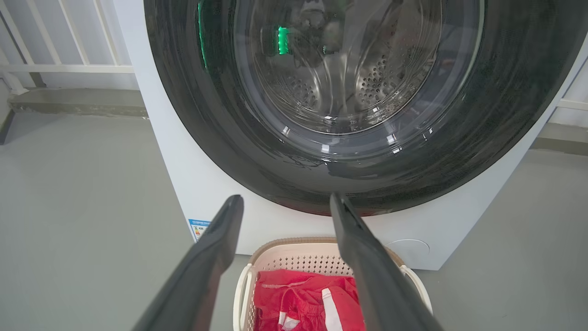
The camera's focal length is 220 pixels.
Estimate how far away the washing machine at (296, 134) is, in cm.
32.2
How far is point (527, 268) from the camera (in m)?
0.522
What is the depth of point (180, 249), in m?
0.527
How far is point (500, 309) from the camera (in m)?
0.442
